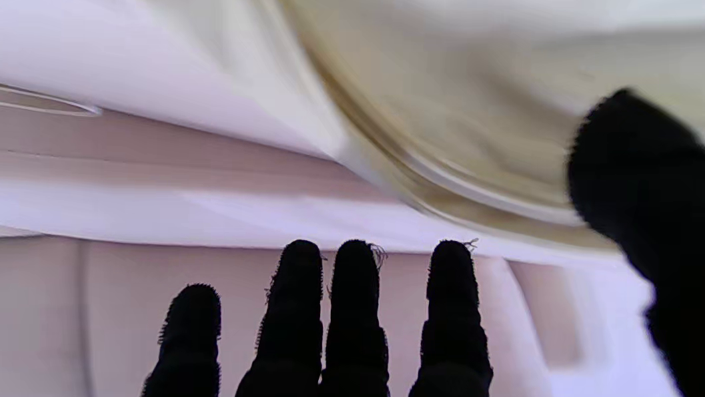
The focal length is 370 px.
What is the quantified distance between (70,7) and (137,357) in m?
0.242

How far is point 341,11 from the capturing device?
0.456 ft

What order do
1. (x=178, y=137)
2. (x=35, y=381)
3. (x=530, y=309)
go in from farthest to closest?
(x=530, y=309) → (x=178, y=137) → (x=35, y=381)

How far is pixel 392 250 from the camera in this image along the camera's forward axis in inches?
15.13

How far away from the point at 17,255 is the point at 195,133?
158 millimetres

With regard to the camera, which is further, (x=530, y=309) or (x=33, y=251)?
(x=530, y=309)

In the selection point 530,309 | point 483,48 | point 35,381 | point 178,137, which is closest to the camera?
point 483,48

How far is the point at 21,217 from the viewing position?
27.6cm

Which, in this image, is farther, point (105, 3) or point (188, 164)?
point (188, 164)

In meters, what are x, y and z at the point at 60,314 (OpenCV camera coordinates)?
(-0.213, 0.084, 0.275)

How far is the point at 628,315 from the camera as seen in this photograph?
48.9 cm

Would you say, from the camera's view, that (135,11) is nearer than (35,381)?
Yes

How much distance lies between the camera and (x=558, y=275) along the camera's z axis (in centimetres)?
46.3

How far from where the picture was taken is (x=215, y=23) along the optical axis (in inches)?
6.12

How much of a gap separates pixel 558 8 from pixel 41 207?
1.156ft

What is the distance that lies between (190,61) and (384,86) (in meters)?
0.100

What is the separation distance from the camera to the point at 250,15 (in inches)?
5.77

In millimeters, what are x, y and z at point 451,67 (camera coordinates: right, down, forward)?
(46, -61, 163)

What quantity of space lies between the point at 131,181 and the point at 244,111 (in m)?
0.137

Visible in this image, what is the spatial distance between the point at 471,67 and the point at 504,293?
1.075ft

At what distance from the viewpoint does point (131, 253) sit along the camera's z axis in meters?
0.301

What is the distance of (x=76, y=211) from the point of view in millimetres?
288

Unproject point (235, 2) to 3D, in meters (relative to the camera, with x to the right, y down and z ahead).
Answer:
(-0.046, -0.077, 0.141)
